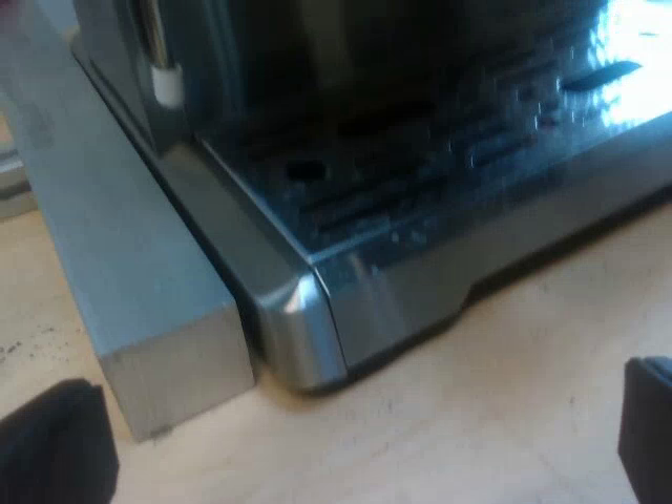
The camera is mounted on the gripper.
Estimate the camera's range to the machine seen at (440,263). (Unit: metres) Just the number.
0.251
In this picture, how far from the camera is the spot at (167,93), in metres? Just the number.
0.277
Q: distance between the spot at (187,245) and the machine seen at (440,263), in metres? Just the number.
0.100
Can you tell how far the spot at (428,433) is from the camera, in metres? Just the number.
0.244
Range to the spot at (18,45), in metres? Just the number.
0.414
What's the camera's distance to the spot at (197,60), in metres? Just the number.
0.288
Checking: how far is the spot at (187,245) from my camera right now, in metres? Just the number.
0.252
